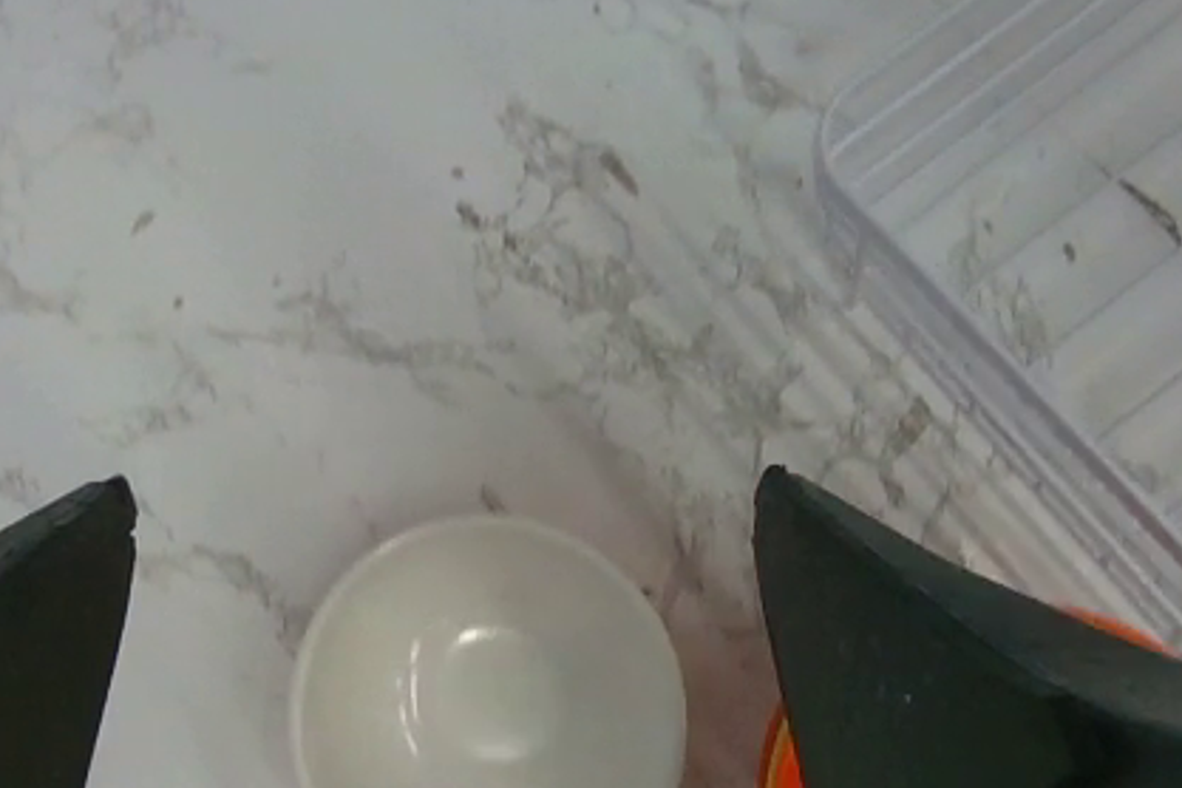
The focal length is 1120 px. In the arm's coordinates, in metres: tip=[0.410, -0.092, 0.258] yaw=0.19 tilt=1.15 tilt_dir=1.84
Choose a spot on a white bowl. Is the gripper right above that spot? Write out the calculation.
White bowl: at (488, 712)
Where the gripper would land: (566, 590)
Offset right in the picture ≈ -0.030 m
Offset up in the picture ≈ -0.038 m
Picture right, in the arm's axes = (cos(yaw), sin(yaw)) = (cos(0.19), sin(0.19)) = (0.982, 0.189)
Picture up, in the arm's axes = (-sin(yaw), cos(yaw)) = (-0.189, 0.982)
Move = offset right · picture right + offset up · picture up = -0.030 · (0.982, 0.189) + (-0.038) · (-0.189, 0.982) = (-0.022, -0.043) m
New position = tip + move = (0.410, -0.092) + (-0.022, -0.043) = (0.388, -0.135) m
Distance to move = √((-0.022)² + (-0.043)²) = 0.048 m
Lined up (within 0.02 m)? 0.048 ≥ 0.02, so no
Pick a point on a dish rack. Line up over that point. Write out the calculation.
Dish rack: at (1081, 188)
Where the gripper would land: (566, 590)
Offset right in the picture ≈ 0.182 m
Offset up in the picture ≈ 0.137 m
Picture right, in the arm's axes = (cos(yaw), sin(yaw)) = (cos(0.19), sin(0.19)) = (0.982, 0.189)
Picture up, in the arm's axes = (-sin(yaw), cos(yaw)) = (-0.189, 0.982)
Move = offset right · picture right + offset up · picture up = 0.182 · (0.982, 0.189) + 0.137 · (-0.189, 0.982) = (0.153, 0.169) m
New position = tip + move = (0.410, -0.092) + (0.153, 0.169) = (0.563, 0.077) m
Distance to move = √(0.153² + 0.169²) = 0.228 m
Lined up to begin with (within 0.02 m)? 0.228 ≥ 0.02, so no
